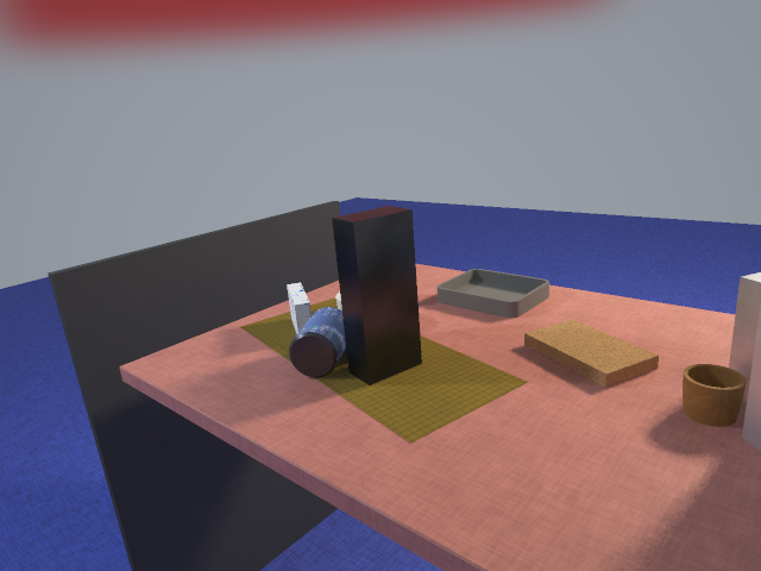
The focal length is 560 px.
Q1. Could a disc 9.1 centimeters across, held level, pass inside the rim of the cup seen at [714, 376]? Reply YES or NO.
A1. NO.

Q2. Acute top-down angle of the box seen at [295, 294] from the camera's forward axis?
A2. 14 degrees.

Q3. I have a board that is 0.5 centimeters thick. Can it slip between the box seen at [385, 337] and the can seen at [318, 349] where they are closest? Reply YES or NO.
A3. YES.

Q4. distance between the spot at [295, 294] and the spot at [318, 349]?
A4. 20.5 centimeters.

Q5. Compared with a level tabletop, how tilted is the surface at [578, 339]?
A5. 0 degrees.

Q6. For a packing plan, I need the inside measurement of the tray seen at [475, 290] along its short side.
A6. 13.1 centimeters.

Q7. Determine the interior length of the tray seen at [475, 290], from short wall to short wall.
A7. 16.7 centimeters.

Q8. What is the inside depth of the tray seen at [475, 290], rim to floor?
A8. 2.5 centimeters.

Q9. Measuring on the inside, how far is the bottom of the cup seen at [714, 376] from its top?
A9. 4.6 centimeters.

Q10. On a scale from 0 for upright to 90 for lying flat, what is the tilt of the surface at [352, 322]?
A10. 0 degrees.

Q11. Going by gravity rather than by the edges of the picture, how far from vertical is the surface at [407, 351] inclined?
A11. 0 degrees.

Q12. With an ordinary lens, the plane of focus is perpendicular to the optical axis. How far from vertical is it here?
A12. 18 degrees.

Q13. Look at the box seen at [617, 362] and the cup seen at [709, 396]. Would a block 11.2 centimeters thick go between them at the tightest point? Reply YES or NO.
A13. NO.

